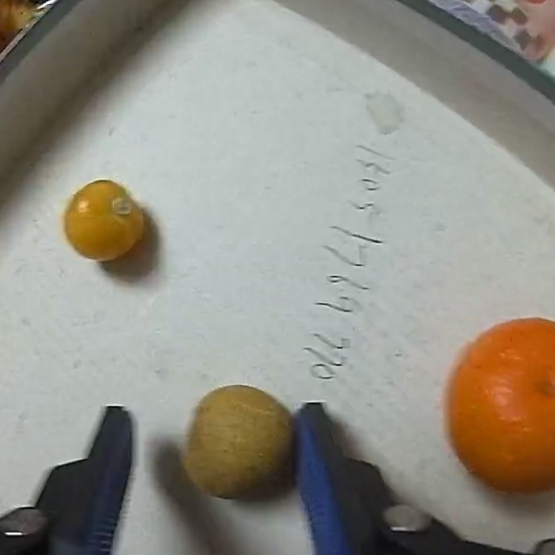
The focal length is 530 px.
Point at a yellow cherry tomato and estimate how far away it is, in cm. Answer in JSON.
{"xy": [103, 221], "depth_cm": 13.3}
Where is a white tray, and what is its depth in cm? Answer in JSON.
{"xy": [259, 85], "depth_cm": 14.9}
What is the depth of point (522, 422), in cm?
8.7
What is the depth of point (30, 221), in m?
0.16
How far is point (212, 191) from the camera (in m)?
0.15
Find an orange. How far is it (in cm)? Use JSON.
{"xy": [525, 391], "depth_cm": 8.8}
